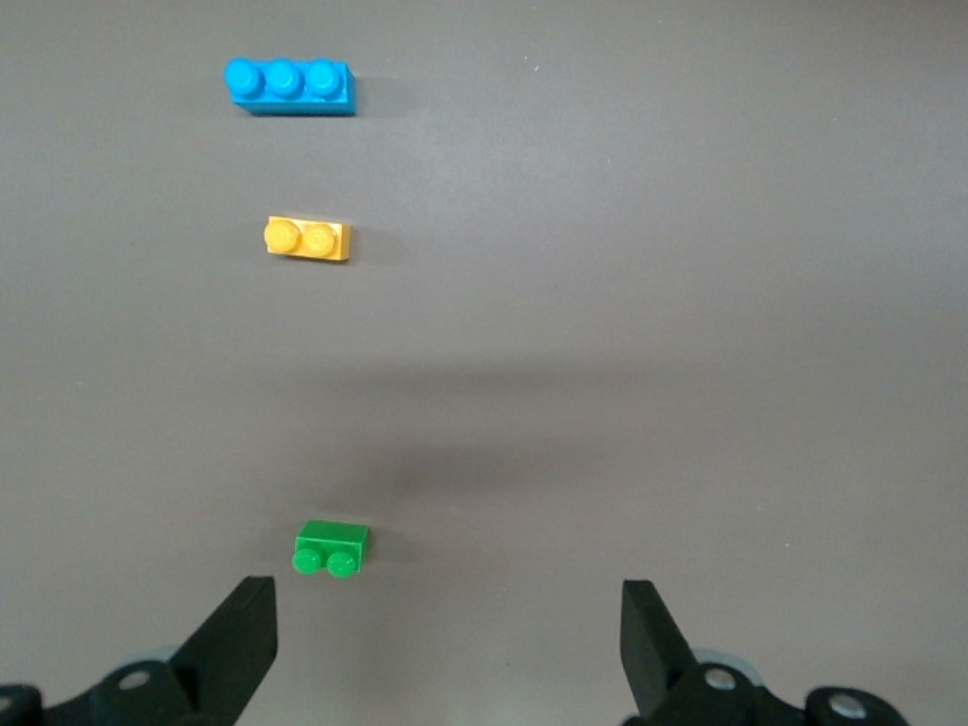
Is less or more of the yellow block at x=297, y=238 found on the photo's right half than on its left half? Less
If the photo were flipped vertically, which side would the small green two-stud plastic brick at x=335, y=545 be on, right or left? Left
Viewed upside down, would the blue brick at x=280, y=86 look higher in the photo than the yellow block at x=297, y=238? No
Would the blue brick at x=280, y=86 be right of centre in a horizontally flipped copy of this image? Yes
